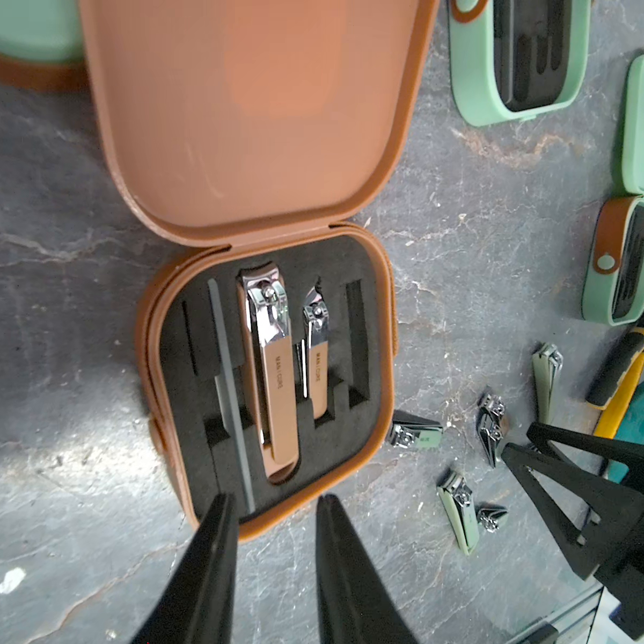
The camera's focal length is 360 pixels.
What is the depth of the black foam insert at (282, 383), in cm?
15.1
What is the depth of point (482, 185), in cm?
21.6
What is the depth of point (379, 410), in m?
0.18
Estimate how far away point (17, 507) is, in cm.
11.3
